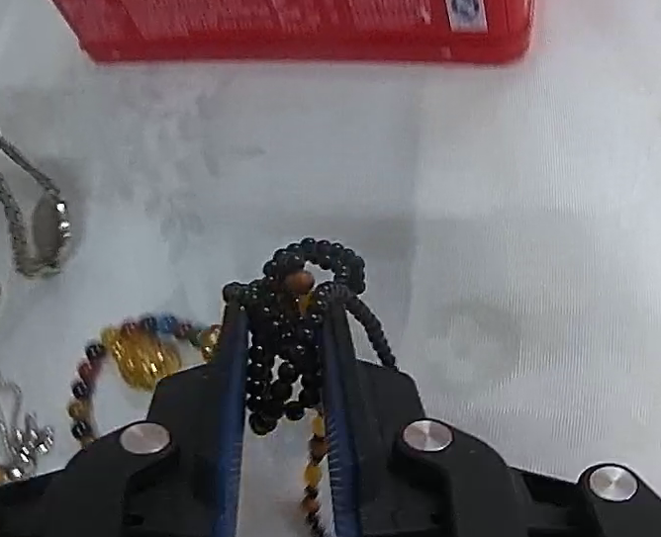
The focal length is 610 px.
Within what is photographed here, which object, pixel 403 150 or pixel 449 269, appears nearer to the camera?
pixel 449 269

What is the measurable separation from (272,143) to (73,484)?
0.636 ft

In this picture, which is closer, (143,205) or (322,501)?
(322,501)

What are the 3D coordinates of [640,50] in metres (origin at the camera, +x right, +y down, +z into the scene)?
(0.130, -0.083, 0.215)

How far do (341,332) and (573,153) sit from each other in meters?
0.134

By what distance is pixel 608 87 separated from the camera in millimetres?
211

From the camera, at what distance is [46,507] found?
71 mm

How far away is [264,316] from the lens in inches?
4.94

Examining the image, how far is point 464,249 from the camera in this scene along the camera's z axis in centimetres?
19.8

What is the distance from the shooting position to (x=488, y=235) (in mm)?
198

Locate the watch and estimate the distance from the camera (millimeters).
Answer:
[46,224], 256 millimeters

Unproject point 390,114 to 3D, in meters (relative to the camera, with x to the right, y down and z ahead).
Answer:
(0.024, -0.061, 0.237)

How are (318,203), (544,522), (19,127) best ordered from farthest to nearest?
(19,127) > (318,203) > (544,522)

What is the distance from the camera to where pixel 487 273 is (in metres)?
0.192

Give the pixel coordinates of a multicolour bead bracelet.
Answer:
(144, 353)

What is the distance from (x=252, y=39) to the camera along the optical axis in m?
0.262

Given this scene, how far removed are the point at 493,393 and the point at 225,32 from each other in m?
0.197

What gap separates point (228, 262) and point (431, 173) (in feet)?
0.267

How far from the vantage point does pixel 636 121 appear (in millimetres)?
201
